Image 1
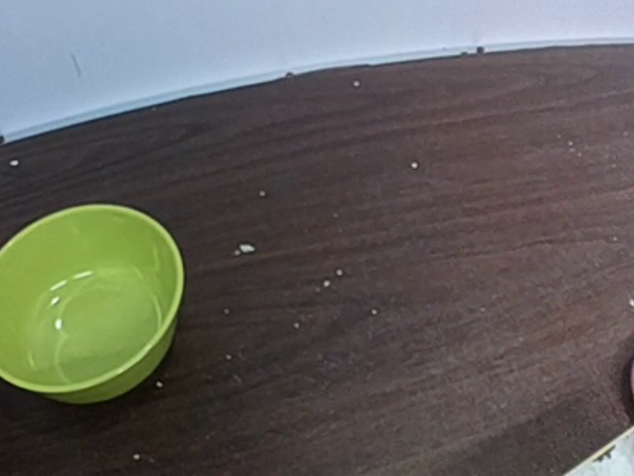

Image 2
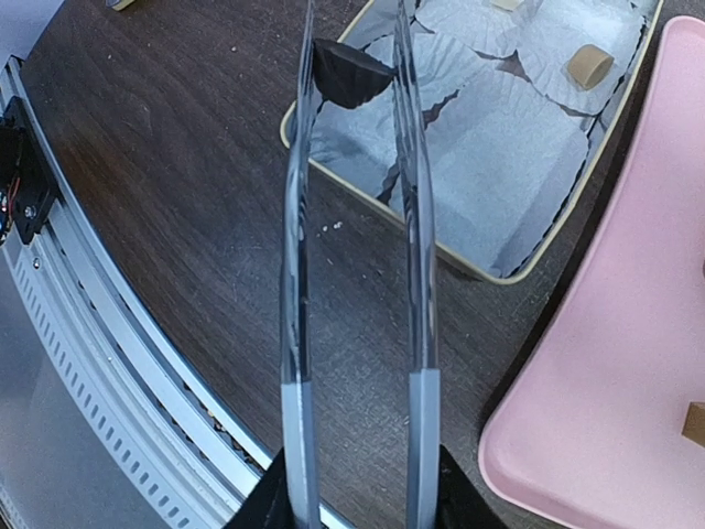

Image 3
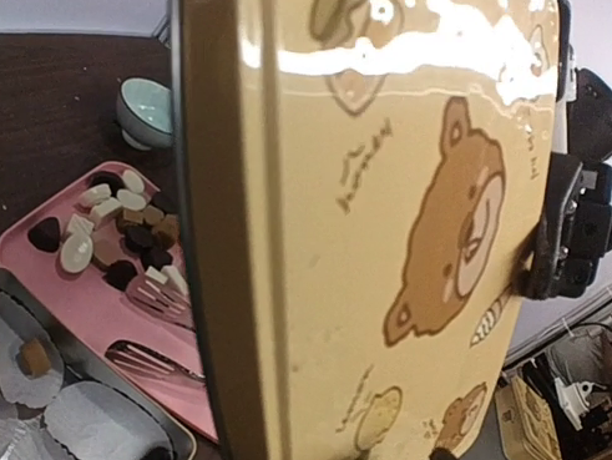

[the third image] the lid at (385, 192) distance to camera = 6.7 cm
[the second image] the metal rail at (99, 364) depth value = 22.8 cm
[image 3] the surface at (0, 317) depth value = 25.4 cm
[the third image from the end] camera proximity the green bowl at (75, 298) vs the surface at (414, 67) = the green bowl at (75, 298)
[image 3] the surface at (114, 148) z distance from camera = 47.1 cm
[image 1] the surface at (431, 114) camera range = 42.9 cm
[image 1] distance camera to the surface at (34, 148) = 40.0 cm
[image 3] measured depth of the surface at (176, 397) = 32.3 cm
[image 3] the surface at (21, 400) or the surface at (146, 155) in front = the surface at (21, 400)
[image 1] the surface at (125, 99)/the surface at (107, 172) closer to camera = the surface at (107, 172)
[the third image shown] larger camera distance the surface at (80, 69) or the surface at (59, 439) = the surface at (80, 69)
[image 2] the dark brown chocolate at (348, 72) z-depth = 11.0 cm
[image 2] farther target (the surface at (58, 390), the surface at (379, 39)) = the surface at (58, 390)
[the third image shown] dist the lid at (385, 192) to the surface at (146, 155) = 50.2 cm
